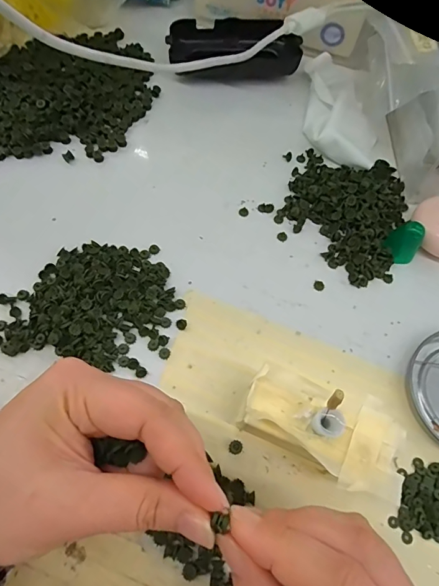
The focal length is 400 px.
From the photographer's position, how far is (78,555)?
0.209 m

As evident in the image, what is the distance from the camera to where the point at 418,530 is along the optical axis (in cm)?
22.2

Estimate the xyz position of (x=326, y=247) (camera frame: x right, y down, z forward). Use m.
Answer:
(0.078, -0.033, 0.291)

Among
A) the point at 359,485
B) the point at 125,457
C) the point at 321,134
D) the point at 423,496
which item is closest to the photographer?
the point at 125,457

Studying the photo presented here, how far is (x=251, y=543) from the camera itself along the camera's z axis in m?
0.141

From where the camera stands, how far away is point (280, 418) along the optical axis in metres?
0.212

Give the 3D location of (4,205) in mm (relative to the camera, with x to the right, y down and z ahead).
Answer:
(-156, -63, 290)

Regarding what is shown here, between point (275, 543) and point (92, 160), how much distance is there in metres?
0.283

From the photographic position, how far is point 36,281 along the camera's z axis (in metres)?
0.265

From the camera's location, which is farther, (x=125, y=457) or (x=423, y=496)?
(x=423, y=496)

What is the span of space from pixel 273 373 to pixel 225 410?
0.045 meters

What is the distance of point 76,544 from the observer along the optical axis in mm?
211

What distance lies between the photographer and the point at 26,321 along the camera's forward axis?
254 mm

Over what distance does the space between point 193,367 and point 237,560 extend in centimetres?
12.1

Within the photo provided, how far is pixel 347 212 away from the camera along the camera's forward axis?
0.949 feet

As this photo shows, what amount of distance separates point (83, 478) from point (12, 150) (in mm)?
256

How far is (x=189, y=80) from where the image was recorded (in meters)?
0.351

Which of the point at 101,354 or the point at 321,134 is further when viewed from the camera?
the point at 321,134

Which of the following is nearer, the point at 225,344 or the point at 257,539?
the point at 257,539

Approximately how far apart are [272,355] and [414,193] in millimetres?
172

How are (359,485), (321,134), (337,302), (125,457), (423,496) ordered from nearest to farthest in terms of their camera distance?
(125,457) < (359,485) < (423,496) < (337,302) < (321,134)

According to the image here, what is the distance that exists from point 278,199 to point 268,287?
0.073m

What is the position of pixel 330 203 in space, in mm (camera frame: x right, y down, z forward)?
(82, -66, 295)
